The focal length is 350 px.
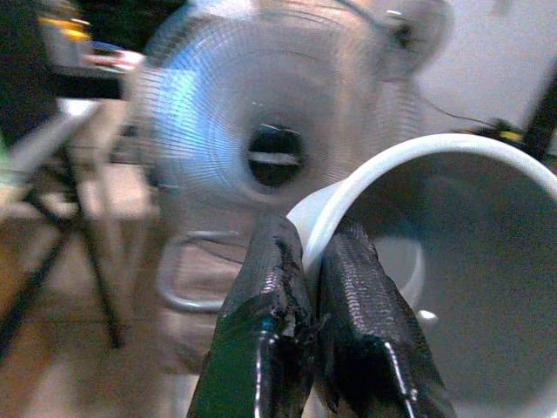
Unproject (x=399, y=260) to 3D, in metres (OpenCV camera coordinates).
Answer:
(0.050, 0.022, 0.147)

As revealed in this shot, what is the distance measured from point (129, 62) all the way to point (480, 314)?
1026 millimetres

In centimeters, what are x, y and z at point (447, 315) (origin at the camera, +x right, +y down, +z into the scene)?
(6.4, 4.2, 13.5)

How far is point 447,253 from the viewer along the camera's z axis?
0.136 metres

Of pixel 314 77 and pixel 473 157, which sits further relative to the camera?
pixel 314 77

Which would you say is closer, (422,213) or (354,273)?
(354,273)

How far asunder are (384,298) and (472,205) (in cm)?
7.0

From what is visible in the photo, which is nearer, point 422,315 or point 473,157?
point 473,157

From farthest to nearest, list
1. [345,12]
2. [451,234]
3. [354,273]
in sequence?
[345,12] > [451,234] > [354,273]

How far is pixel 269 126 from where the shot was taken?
47.0cm

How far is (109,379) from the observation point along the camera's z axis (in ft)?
2.759

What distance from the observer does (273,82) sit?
0.456m

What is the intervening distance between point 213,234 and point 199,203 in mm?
106

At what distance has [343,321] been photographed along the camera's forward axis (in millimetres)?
61

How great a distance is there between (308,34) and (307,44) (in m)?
0.012

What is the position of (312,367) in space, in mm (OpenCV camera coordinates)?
(6, 29, 63)

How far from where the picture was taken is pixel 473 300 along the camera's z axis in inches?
5.02

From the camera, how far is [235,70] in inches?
17.95

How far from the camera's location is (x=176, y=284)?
605 mm

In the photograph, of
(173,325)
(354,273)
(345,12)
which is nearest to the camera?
(354,273)

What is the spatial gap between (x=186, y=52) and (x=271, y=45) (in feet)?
0.372

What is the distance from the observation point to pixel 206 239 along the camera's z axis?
0.695 metres

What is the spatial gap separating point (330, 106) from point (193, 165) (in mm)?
213
